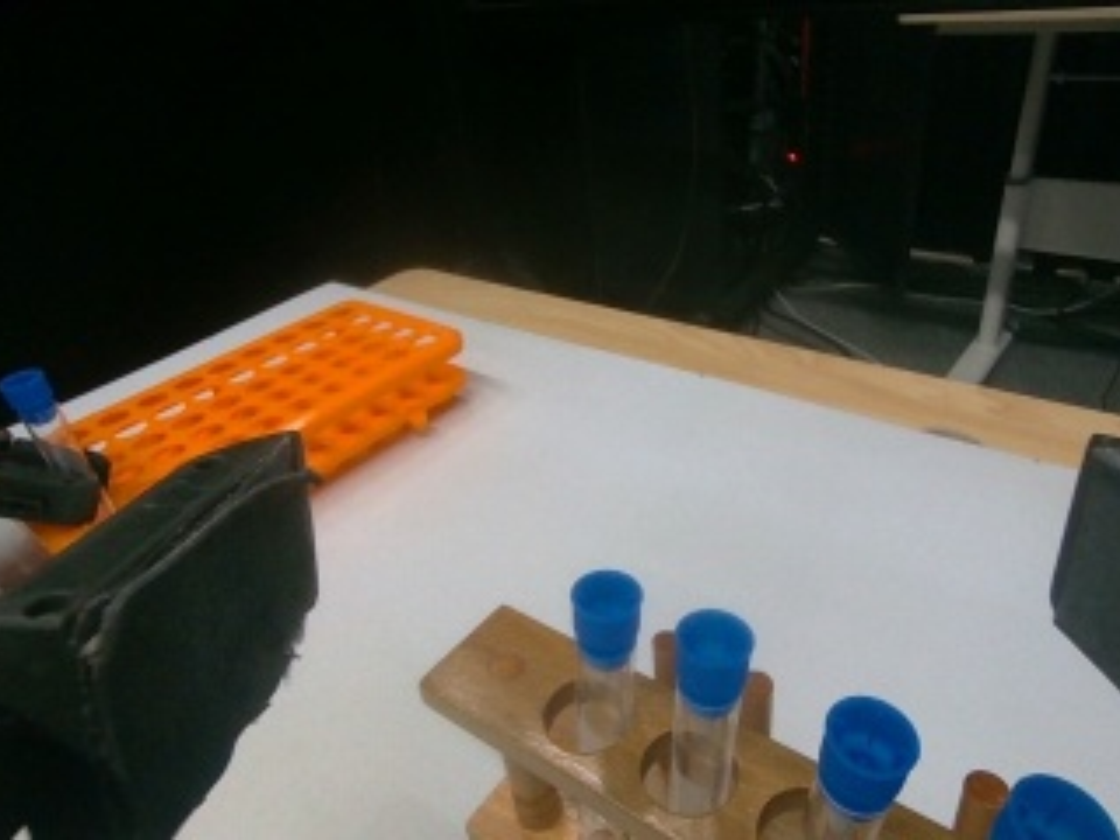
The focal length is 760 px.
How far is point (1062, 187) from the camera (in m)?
1.49
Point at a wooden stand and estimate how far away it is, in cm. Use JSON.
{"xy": [498, 687], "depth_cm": 20.1}
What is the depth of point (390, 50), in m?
1.52
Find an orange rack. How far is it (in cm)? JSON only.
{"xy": [344, 379], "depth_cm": 44.1}
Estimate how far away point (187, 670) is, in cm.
6.6
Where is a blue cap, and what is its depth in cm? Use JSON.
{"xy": [715, 638], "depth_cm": 16.0}
